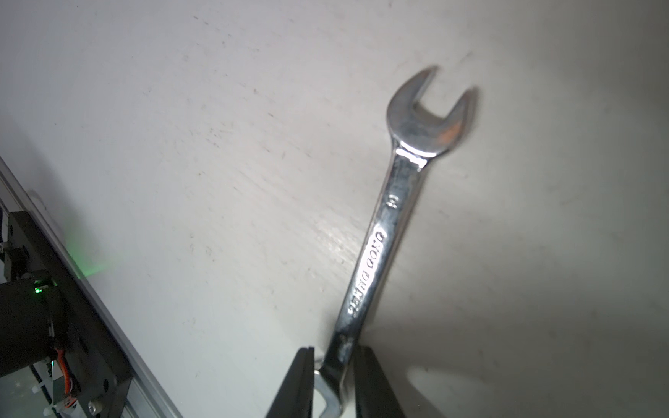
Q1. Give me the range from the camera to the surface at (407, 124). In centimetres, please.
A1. 7.5

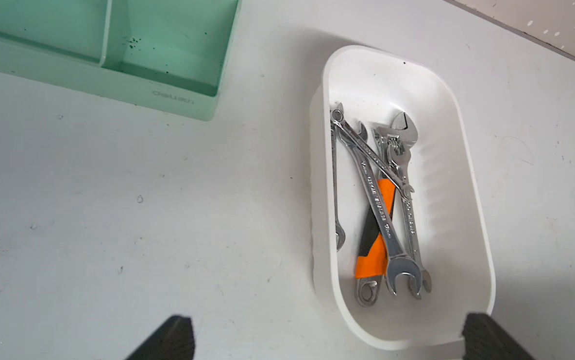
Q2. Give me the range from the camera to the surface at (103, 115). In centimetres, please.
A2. 28.8

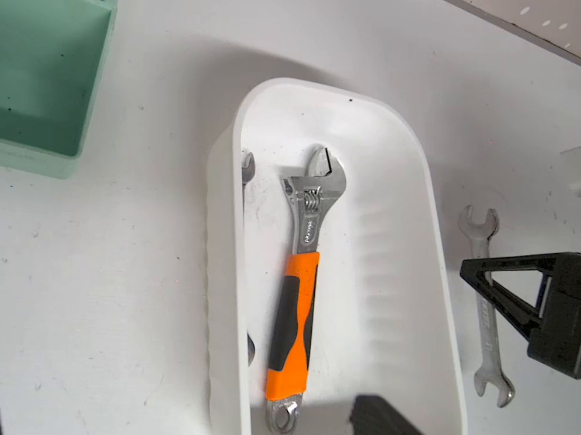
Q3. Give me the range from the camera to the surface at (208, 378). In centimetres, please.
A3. 26.9

